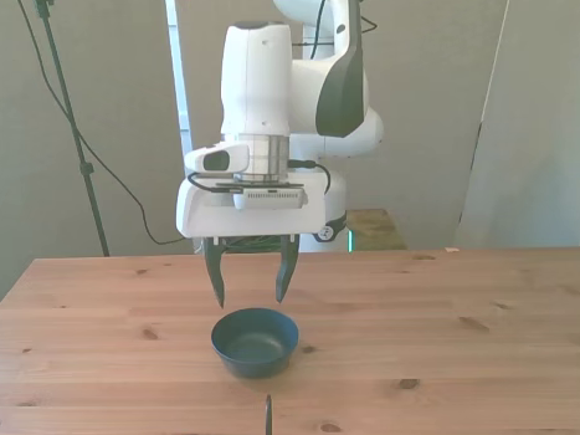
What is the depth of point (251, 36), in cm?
54.5
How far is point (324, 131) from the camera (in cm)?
64.0
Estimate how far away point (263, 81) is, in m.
0.553
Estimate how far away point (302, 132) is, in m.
0.656
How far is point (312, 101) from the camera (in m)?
0.617
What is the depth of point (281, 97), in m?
0.569
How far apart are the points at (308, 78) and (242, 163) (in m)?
0.148
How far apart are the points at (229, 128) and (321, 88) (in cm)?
13.2
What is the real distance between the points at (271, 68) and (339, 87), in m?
0.100
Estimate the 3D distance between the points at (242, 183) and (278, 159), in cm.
5.3
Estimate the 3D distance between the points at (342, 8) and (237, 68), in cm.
22.5
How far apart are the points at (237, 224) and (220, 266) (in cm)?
6.0
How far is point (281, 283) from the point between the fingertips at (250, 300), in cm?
4.9
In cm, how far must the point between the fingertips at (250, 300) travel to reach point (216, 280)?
6.3
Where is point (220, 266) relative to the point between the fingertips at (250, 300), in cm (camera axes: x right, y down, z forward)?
-3.9, -4.5, -4.0
